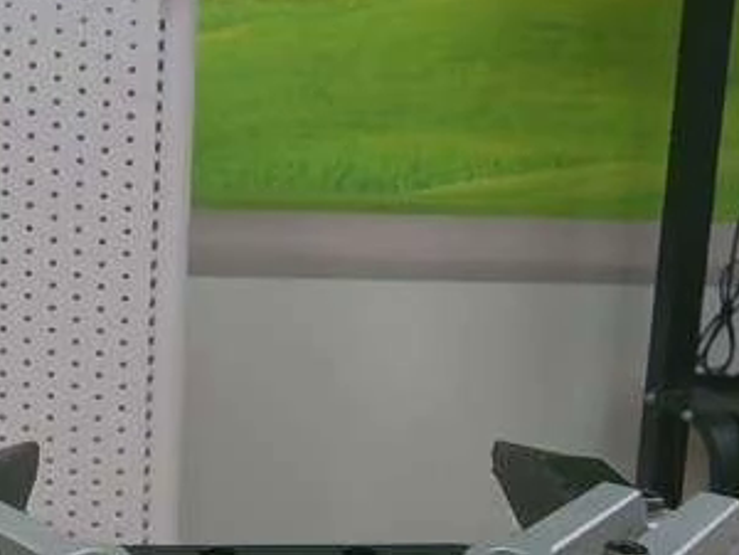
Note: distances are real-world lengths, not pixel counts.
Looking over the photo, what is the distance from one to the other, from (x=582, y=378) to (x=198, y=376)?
514 millimetres

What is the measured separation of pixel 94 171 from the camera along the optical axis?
2.165 ft

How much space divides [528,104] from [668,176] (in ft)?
0.629

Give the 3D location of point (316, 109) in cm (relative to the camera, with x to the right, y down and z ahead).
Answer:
(-6.8, -21.0, 121.7)

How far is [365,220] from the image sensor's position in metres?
1.257

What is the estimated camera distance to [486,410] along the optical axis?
1339mm

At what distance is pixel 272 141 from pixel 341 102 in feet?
0.327

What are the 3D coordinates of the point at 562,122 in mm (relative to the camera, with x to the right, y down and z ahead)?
(243, -200, 1293)

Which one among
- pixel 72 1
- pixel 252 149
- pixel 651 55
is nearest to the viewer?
pixel 72 1

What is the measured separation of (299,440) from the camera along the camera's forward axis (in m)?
1.287

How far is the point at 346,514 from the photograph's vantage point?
1320 mm

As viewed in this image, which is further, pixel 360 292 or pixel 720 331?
pixel 720 331

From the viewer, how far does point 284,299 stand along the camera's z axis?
4.100 feet

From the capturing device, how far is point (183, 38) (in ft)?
2.198

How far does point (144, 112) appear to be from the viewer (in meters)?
0.663

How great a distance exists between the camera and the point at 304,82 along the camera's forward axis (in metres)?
1.208

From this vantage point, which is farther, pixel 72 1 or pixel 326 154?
pixel 326 154

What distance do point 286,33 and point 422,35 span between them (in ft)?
0.561

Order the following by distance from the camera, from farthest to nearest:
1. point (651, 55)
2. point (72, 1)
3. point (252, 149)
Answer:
point (651, 55) → point (252, 149) → point (72, 1)

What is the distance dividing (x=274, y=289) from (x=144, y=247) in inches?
22.36

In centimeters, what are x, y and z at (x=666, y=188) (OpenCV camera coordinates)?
(34.8, -10.7, 122.2)

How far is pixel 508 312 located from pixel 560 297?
0.072 meters

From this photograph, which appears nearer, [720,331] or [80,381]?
[80,381]
